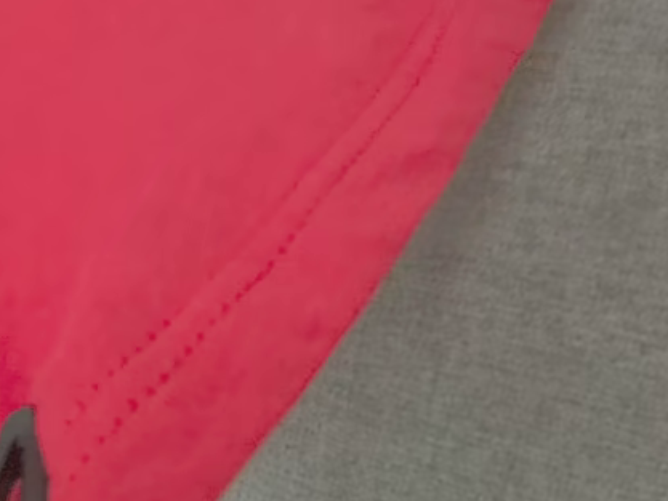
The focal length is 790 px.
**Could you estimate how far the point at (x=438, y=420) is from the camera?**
I'd say 19.3 cm.

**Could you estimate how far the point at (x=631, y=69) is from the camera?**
I'd say 20.0 cm.

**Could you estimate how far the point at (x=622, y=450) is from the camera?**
I'd say 18.2 cm.

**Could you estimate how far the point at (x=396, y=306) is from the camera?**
I'd say 20.1 cm.

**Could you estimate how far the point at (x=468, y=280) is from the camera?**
I'd say 19.8 cm.

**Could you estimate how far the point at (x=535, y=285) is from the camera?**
I'd say 19.4 cm.

